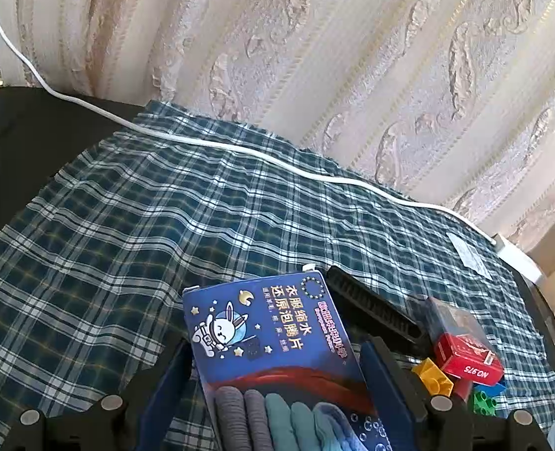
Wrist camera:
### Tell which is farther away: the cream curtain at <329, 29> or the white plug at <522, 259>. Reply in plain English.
The white plug.

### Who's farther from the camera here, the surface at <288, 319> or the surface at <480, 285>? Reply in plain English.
I'd go with the surface at <480, 285>.

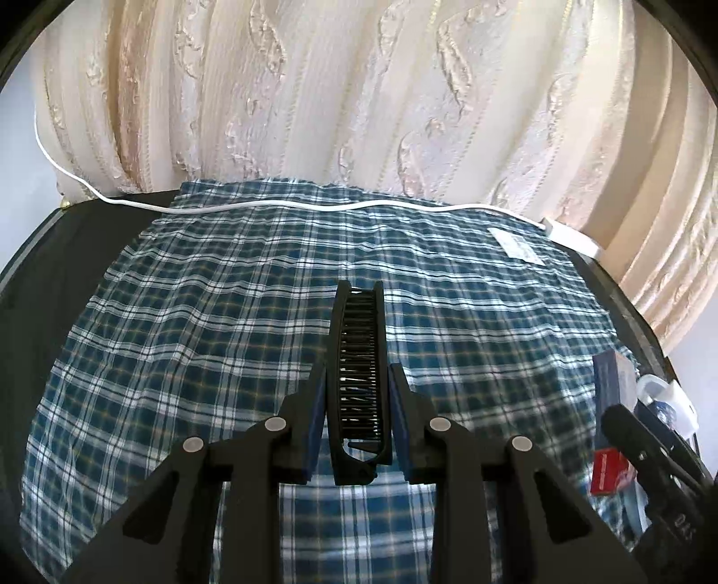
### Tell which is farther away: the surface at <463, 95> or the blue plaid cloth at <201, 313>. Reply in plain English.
The surface at <463, 95>.

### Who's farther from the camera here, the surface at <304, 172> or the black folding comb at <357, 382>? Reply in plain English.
I'd go with the surface at <304, 172>.

